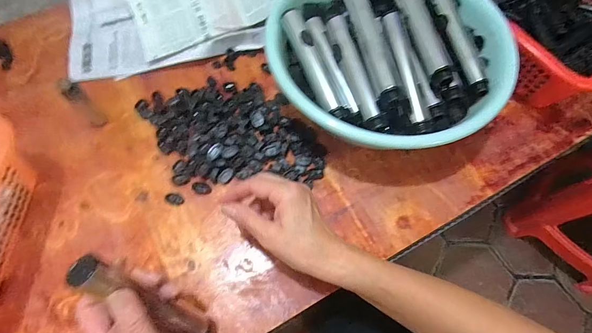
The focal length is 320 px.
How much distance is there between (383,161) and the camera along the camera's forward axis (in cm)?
42.8

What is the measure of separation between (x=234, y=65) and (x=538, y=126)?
454mm

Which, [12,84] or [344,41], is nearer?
[344,41]

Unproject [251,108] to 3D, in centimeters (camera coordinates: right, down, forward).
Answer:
(-6.2, -8.1, 45.3)

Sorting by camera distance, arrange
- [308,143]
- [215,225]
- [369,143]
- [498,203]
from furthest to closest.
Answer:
[498,203]
[308,143]
[215,225]
[369,143]

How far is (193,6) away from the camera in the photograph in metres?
0.51

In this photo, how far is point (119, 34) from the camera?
50.4cm

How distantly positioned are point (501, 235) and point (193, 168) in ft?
3.48

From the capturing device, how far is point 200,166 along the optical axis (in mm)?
416

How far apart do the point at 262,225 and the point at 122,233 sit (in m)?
0.20

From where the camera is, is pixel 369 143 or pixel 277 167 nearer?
pixel 369 143

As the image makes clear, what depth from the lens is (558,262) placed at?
976 mm

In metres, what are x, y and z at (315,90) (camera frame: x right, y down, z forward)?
(0.024, -0.092, 0.386)

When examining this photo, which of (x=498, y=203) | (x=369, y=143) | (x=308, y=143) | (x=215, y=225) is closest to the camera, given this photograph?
(x=369, y=143)

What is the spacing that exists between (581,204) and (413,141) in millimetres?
830

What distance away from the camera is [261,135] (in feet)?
1.43

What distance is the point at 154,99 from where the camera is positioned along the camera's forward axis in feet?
1.51

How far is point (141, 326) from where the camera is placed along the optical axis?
0.24 m

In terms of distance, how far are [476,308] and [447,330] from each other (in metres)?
0.03

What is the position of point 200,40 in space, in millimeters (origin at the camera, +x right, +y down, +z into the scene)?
(-142, -187, 482)

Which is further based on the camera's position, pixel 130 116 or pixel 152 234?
pixel 130 116

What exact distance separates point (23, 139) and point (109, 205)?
158 millimetres

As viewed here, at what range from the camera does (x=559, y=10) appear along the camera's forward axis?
0.47 meters
